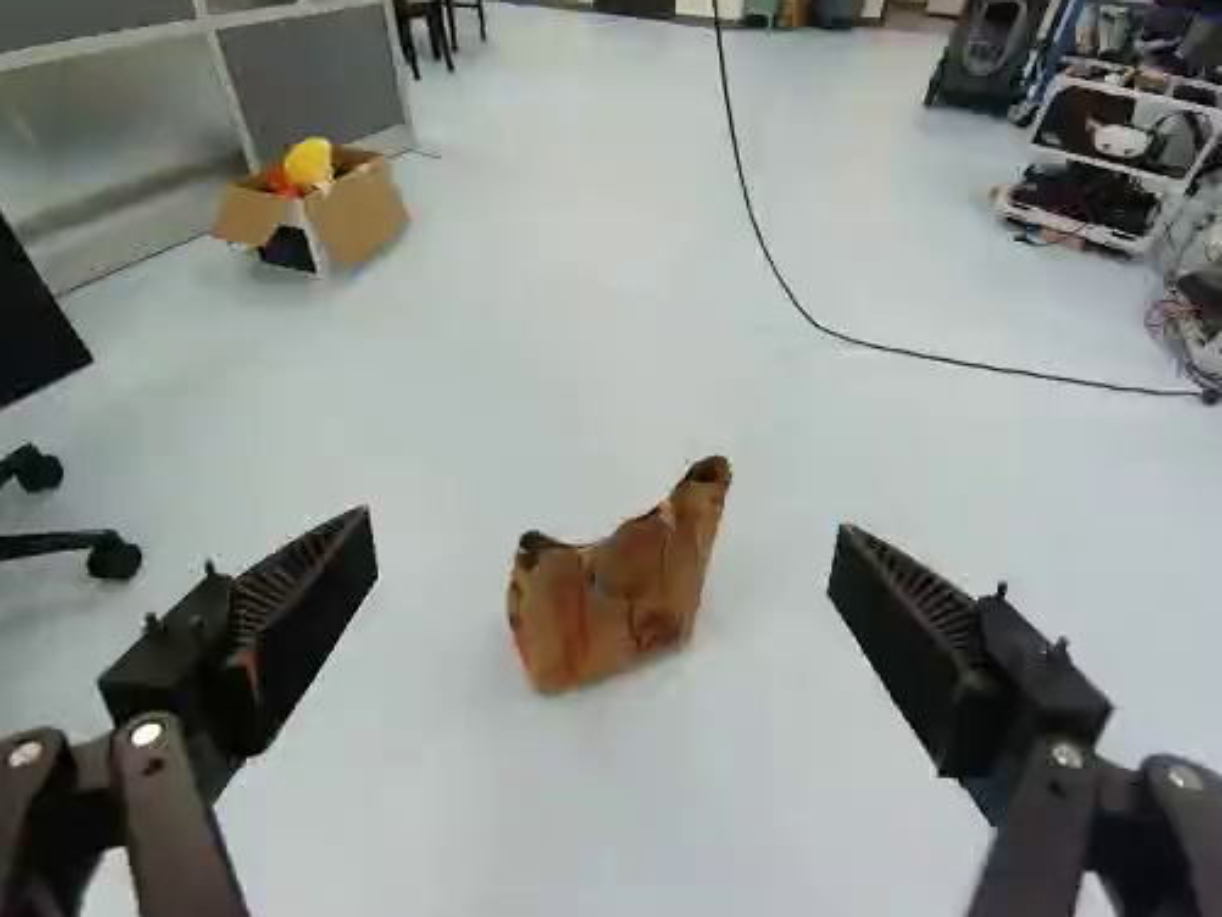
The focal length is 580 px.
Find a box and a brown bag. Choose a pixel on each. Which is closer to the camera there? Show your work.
Box: pixel (347, 225), depth ≈ 191.9 cm
Brown bag: pixel (591, 608), depth ≈ 88.0 cm
Compare the depths: 88.0 < 191.9
Closer to the camera: brown bag
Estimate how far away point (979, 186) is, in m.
2.778
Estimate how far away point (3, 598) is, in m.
1.075
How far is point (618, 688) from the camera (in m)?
0.963
